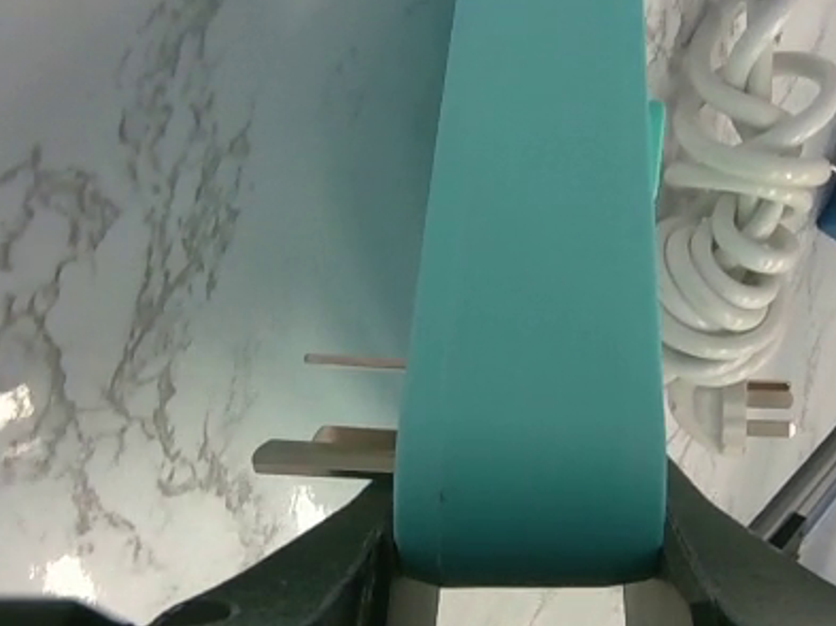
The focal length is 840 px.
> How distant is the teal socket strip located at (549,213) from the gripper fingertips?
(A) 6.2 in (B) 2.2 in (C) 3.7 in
(B)
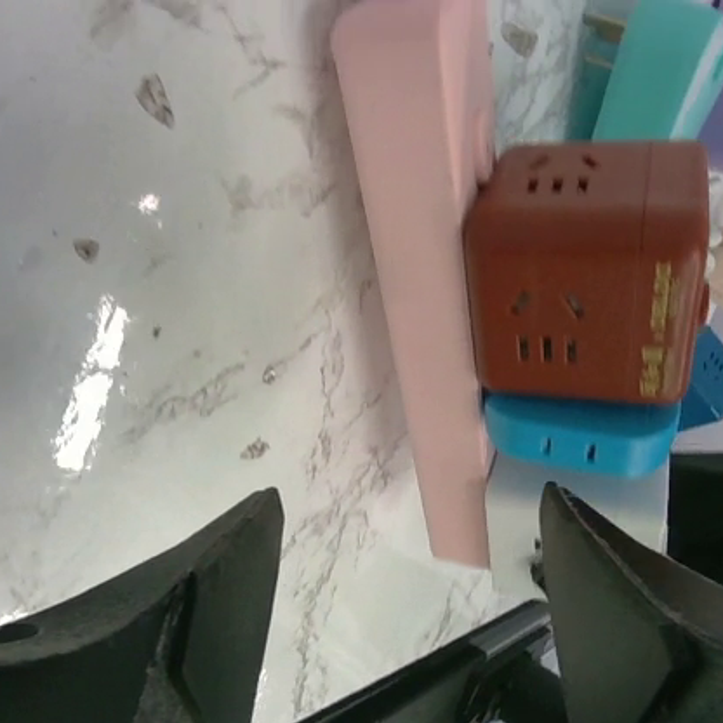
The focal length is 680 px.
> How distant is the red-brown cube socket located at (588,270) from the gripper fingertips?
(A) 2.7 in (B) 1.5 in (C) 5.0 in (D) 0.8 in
(A)
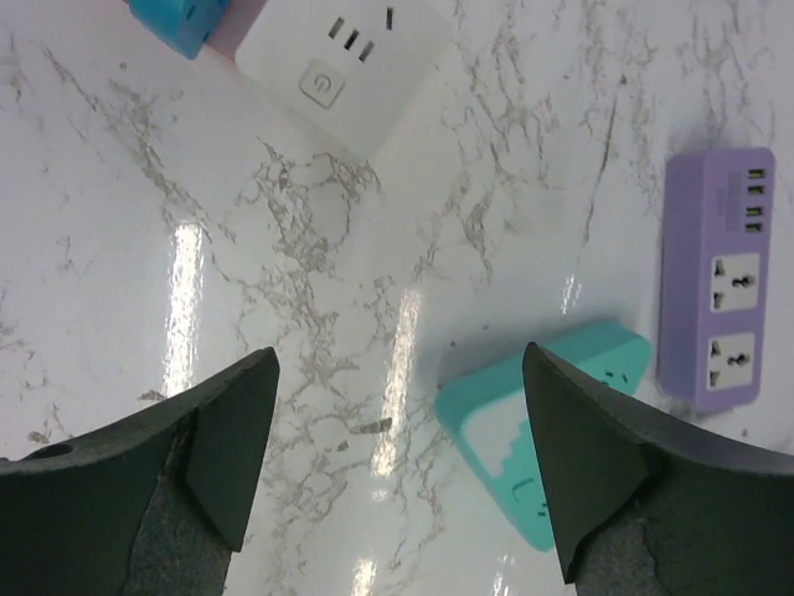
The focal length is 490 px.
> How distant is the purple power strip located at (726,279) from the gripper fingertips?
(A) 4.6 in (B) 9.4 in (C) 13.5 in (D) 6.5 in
(B)
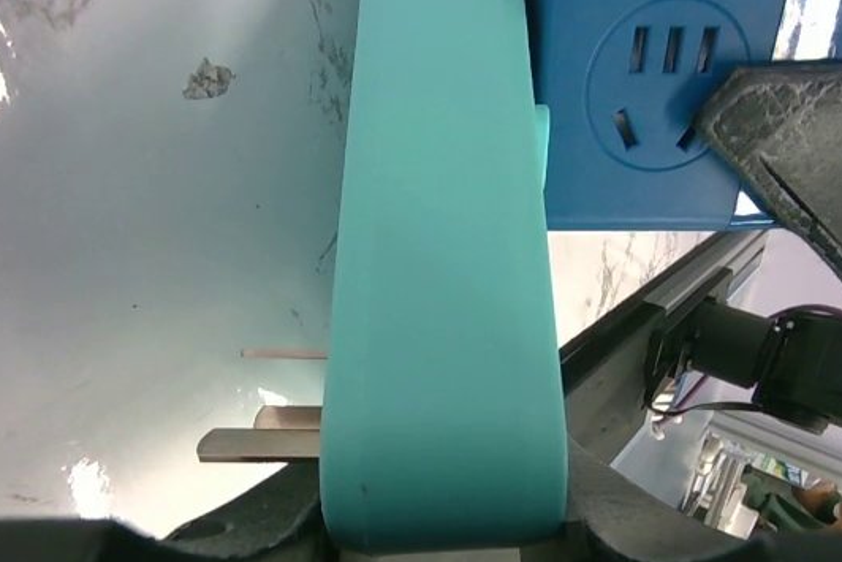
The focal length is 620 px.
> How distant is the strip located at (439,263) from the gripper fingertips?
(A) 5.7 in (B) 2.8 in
(B)
